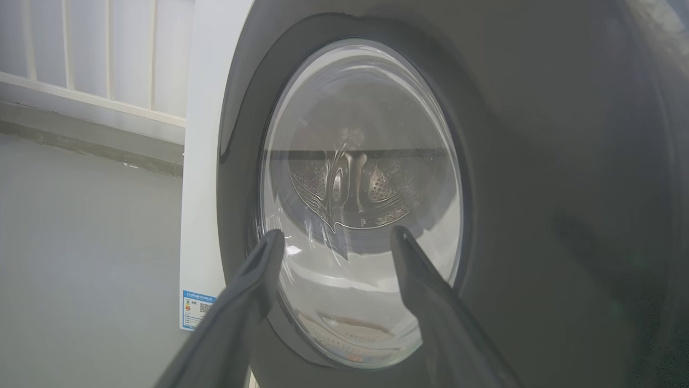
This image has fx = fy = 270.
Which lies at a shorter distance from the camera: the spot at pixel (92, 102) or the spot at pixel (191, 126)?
the spot at pixel (191, 126)

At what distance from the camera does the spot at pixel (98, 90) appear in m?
1.212 m

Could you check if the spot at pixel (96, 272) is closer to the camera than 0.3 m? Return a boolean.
false

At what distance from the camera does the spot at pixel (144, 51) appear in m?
1.157 m

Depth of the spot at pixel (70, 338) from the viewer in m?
0.491 m

